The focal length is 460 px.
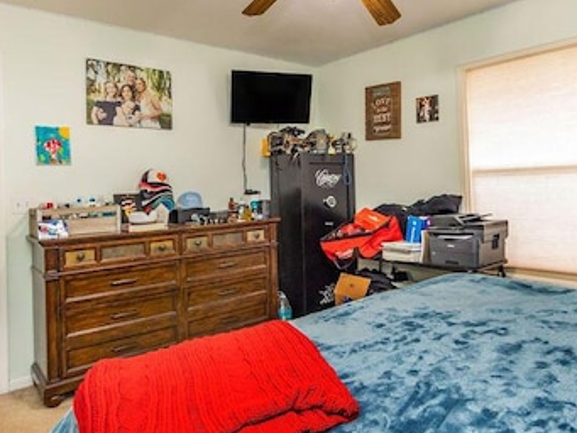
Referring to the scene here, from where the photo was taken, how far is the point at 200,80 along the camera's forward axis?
386 centimetres

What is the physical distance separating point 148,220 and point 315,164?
1.52m

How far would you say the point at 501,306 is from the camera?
5.73ft

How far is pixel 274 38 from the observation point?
3720 millimetres

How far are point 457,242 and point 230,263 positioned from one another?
5.24ft

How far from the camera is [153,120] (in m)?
3.62

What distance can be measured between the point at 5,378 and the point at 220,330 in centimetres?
137

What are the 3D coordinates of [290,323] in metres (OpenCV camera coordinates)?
(0.01, 0.34, 1.45)

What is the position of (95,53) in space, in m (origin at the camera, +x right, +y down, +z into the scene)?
(-1.35, -1.15, 3.33)

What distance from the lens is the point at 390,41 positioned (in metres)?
3.84

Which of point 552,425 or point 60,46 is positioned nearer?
point 552,425

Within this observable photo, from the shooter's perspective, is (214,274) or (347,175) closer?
(214,274)

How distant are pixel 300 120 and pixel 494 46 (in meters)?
1.77

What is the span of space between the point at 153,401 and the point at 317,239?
3.09 meters

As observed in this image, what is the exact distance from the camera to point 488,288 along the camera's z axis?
80.8 inches

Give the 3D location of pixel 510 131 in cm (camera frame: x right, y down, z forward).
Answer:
(156, -60, 316)

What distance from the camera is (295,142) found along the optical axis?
4055 mm

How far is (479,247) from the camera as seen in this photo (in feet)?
9.35

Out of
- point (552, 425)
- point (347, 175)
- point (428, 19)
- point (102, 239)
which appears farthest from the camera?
point (347, 175)

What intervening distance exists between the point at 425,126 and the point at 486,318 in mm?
2345

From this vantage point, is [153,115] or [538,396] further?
[153,115]

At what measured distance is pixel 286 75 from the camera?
417 centimetres

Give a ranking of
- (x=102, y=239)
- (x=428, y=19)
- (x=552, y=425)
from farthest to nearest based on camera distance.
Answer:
(x=428, y=19) → (x=102, y=239) → (x=552, y=425)
